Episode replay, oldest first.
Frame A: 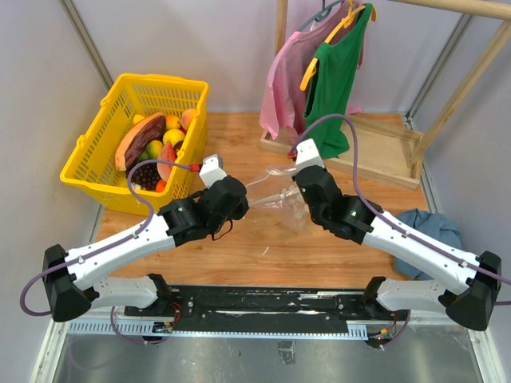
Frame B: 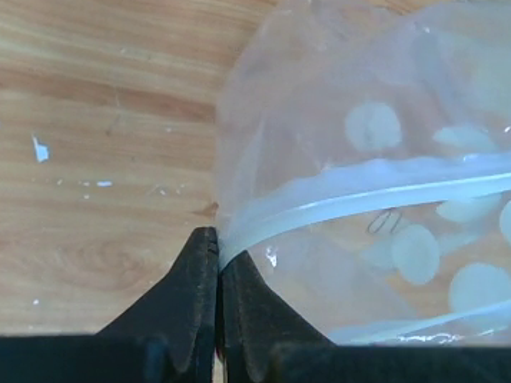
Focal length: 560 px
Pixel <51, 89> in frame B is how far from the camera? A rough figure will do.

Around 32 centimetres.

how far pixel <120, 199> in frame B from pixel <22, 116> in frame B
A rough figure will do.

That's roughly 8 centimetres.

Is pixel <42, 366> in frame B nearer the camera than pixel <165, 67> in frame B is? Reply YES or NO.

YES.

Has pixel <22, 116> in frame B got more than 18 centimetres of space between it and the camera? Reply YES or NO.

YES.

